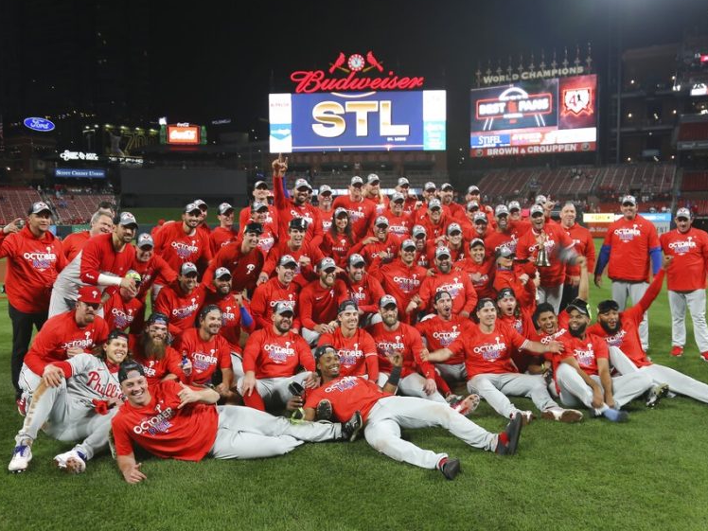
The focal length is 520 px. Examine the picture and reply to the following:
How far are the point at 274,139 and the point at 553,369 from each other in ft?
126

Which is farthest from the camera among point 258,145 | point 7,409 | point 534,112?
point 258,145

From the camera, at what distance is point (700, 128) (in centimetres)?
4863

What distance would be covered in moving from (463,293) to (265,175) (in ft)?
191

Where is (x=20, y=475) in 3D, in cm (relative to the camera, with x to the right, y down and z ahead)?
(-302, 190, 472)

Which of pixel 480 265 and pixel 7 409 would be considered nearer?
pixel 7 409

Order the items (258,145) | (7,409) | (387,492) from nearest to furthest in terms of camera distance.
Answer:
(387,492) < (7,409) < (258,145)

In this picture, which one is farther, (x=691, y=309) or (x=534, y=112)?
(x=534, y=112)

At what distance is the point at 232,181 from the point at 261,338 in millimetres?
55639

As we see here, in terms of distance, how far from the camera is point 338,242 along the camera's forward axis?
9352mm

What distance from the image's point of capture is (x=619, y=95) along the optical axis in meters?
58.8

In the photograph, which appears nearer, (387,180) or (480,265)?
(480,265)

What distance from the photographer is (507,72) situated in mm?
51313

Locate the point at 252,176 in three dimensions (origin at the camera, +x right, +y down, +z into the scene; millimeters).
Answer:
(-12610, -11023, 64698)

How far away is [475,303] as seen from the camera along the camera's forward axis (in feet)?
25.8

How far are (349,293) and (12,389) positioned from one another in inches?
192

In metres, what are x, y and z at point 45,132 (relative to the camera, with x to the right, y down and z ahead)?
(-40.64, -17.47, 69.24)

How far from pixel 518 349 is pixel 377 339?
1.88 m

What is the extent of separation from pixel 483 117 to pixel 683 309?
43.7m

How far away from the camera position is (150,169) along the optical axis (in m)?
58.8

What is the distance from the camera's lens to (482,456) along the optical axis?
4.95 meters

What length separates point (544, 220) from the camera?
8965 mm

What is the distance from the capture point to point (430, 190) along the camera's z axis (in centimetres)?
1159
